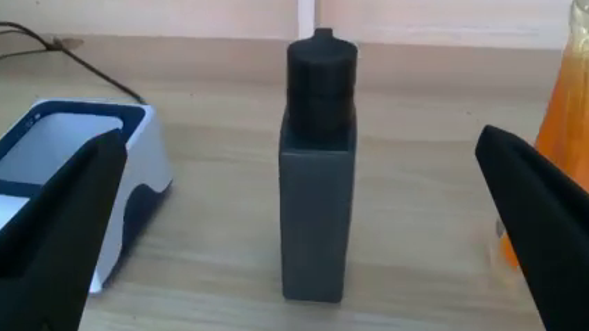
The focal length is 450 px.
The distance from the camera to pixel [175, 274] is 26.7 cm.
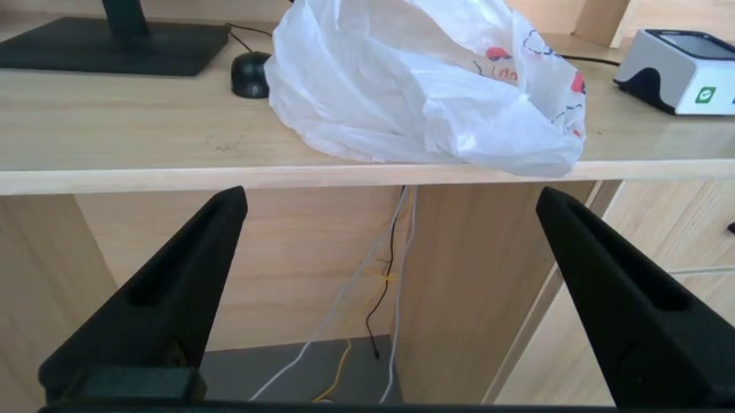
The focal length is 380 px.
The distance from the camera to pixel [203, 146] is 29.6 cm.
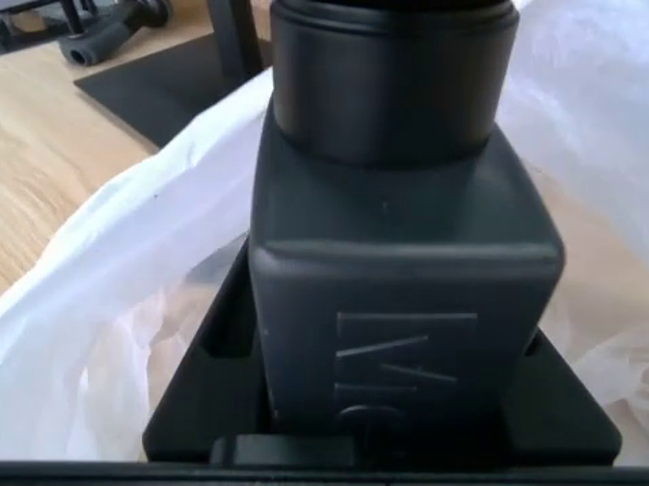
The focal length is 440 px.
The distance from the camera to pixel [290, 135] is 6.6 cm.
